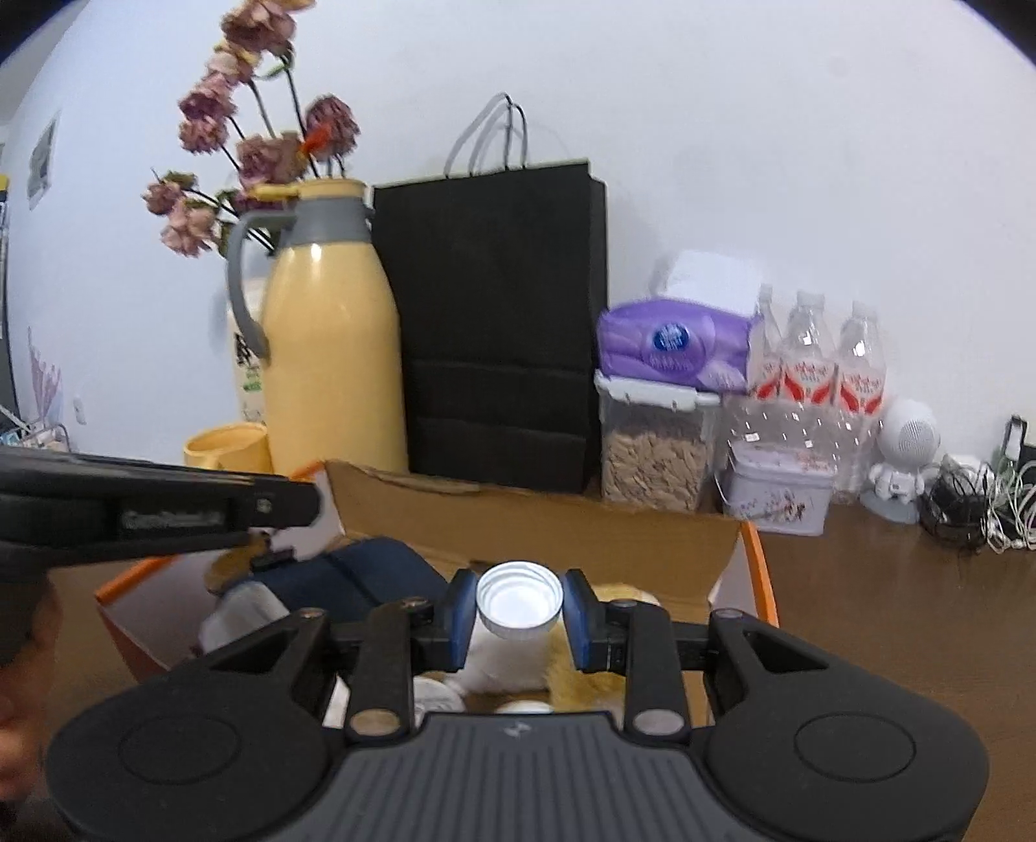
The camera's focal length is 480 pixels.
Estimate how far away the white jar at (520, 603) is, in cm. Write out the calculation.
Real span ≈ 2.4 cm
Endpoints: (520, 561), (520, 640)
Span in pixels = 640 − 561 = 79 px
Depth = focal length × real span ÷ span in pixels = 480 × 2.4 ÷ 79 = 14.6 cm
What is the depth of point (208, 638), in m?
0.168
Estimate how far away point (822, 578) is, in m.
0.334
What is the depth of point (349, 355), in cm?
38.5
